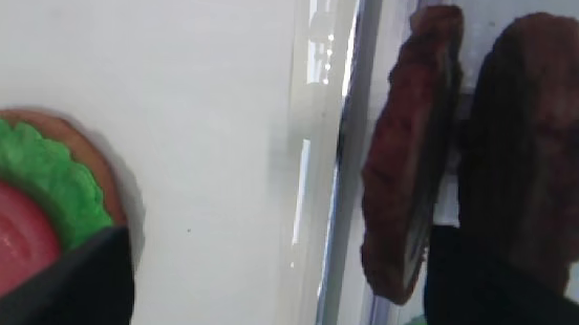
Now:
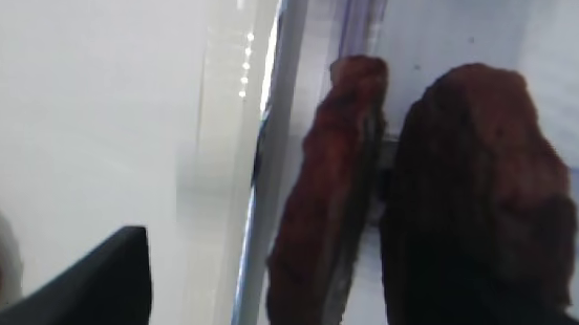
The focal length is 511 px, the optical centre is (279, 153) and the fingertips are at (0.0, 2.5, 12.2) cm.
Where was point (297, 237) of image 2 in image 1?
[386, 148]
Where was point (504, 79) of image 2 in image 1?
[560, 24]
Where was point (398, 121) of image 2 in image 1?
[473, 74]
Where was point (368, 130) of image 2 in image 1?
[446, 66]
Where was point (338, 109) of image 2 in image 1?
[419, 47]
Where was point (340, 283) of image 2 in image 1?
[424, 206]
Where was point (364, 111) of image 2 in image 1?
[442, 47]
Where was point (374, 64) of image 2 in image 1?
[451, 10]
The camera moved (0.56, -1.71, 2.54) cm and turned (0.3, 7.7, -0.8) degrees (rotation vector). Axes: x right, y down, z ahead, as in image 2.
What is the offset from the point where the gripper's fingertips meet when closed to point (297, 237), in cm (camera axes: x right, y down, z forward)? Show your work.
In image 1: (386, 148)
Lens distortion: small
Without the rotation = (386, 148) rotated by (-0.3, -7.7, 0.8) degrees = (316, 152)
Parallax in y = 152 − 237 = -85 px
Pixels from centre = 152 − 153 = -1 px
Depth = (focal length × move down − pixels from centre × move ahead) ÷ parallax = (511 × (-1.71) − (-1) × 2.54) ÷ (-85) = (-873.81 − (-2.54)) ÷ (-85) = -871.27 ÷ (-85) = 10.3 cm
Right of the camera = (x − centre x) × depth ÷ focal length = (297 − 279) × 10.3 ÷ 511 = 0.4 cm
Down from the camera = (y − centre y) × depth ÷ focal length = (237 − 153) × 10.3 ÷ 511 = 1.7 cm
Offset = (right, down, depth) − fingertips = (0.4, 1.7, 10.3) − (0.0, 2.5, 12.2) = (0.4, -0.8, -1.9) cm
Would closing now pinch that exact spot? maybe
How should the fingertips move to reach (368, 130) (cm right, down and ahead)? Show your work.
In image 1: (446, 66)
Lens distortion: small
Without the rotation = (446, 66) rotated by (-0.3, -7.7, 0.8) degrees = (374, 73)
Parallax in y = 73 − 130 = -57 px
Pixels from centre = 73 − 153 = -80 px
Depth = (focal length × move down − pixels from centre × move ahead) ÷ parallax = (511 × (-1.71) − (-80) × 2.54) ÷ (-57) = (-873.81 − (-203.2)) ÷ (-57) = -670.61 ÷ (-57) = 11.8 cm
Right of the camera = (x − centre x) × depth ÷ focal length = (368 − 279) × 11.8 ÷ 511 = 2.1 cm
Down from the camera = (y − centre y) × depth ÷ focal length = (130 − 153) × 11.8 ÷ 511 = -0.5 cm
Offset = (right, down, depth) − fingertips = (2.1, -0.5, 11.8) − (0.0, 2.5, 12.2) = (2.1, -3.0, -0.4) cm
Would closing now pinch that exact spot? no
